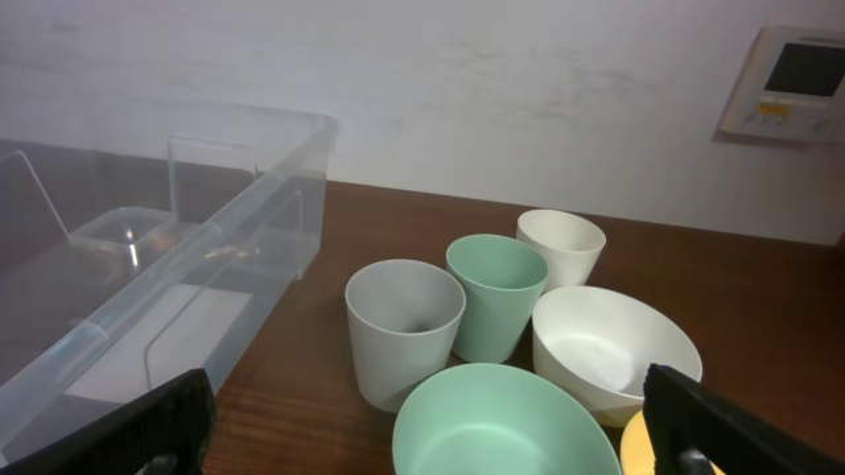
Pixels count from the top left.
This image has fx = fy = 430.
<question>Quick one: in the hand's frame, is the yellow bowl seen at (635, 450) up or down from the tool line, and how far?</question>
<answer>You need 13.3 centimetres down.</answer>
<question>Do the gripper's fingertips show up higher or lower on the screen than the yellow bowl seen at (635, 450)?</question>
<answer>The gripper's fingertips are higher in the image.</answer>
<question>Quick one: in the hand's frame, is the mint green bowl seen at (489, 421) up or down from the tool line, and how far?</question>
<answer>You need 15.4 centimetres down.</answer>
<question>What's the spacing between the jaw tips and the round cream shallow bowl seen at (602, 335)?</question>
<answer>About 31.9 centimetres straight-line.</answer>
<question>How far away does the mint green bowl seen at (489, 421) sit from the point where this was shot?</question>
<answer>That's 27.8 centimetres.</answer>
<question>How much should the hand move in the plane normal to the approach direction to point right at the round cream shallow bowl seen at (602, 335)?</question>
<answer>It's 15.6 centimetres right and 15.9 centimetres down.</answer>
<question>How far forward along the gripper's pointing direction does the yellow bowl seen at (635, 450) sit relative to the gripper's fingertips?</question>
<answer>About 9.2 centimetres, forward only.</answer>
